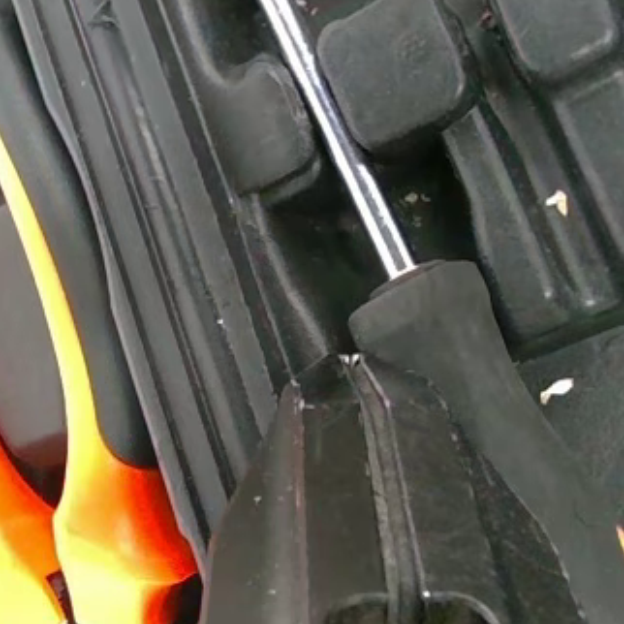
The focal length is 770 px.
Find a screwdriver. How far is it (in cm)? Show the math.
Position in the image: (431, 322)
Endpoints: (390, 361), (492, 305)
Span in pixels = √((492 - 390)² + (361 - 305)²) = 116 px
Actual span ≈ 1.5 cm
Distance = focal length · actual span / span in pixels = 770 · 1.5 / 116 = 10.0 cm
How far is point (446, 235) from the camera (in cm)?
10.4
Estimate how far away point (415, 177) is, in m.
0.105
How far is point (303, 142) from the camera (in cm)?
10.6
